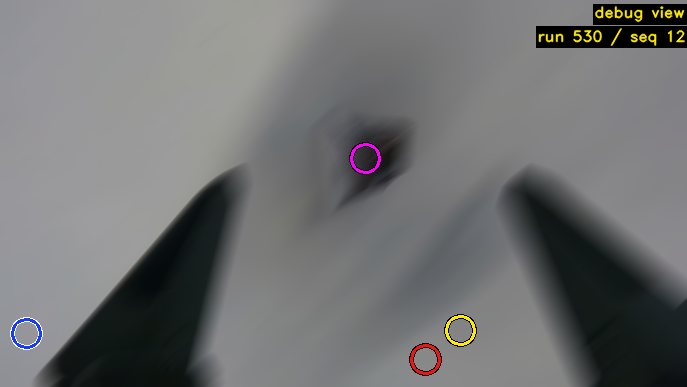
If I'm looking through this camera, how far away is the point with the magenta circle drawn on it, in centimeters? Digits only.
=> 12.4
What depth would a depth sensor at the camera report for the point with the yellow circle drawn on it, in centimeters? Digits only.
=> 19.1
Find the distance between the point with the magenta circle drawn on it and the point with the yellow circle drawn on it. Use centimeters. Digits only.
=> 12.2
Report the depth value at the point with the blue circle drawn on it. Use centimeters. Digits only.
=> 21.1
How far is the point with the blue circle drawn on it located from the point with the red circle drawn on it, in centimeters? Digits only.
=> 23.2
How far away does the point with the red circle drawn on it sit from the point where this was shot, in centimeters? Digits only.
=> 20.3
